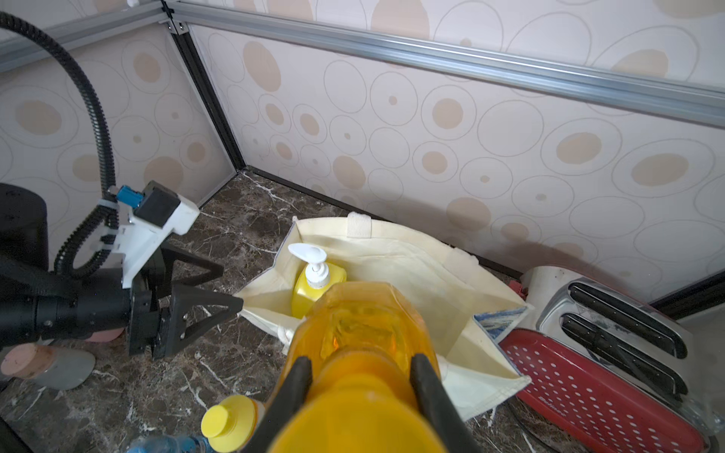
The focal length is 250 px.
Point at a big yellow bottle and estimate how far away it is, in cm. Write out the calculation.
Pixel: (321, 274)
Opposite edges: (297, 280), (346, 278)
Apparent span = sqrt((346 - 297)**2 + (280 - 278)**2) = 49 px
True span ~ 7.6 cm
Distance from the camera = focal length * true span / apparent span = 250 * 7.6 / 49 = 38.8 cm
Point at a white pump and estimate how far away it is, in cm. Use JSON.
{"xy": [308, 252], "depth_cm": 34.1}
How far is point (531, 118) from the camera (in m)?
0.430
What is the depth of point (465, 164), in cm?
54.5
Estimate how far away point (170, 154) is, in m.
0.703
